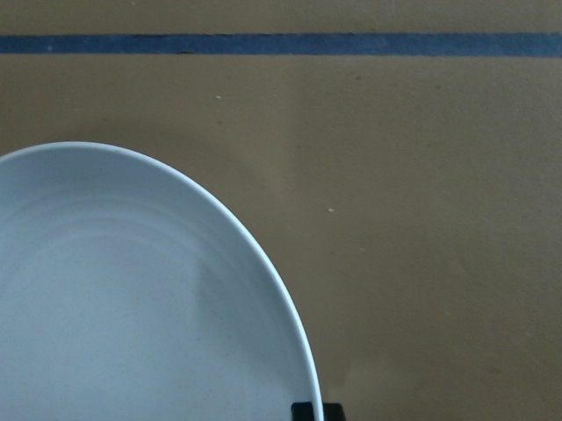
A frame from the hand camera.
Prompt: Please estimate how far point 264,67 lies from point 392,314. Report lengths in millimetres.
Response: 126 mm

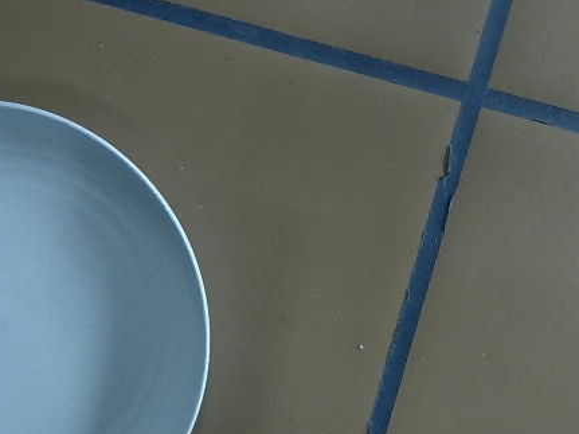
Prompt: Please estimate how far point 63,172 lies from point 448,364. Report lengths in millimetres.
Response: 218 mm

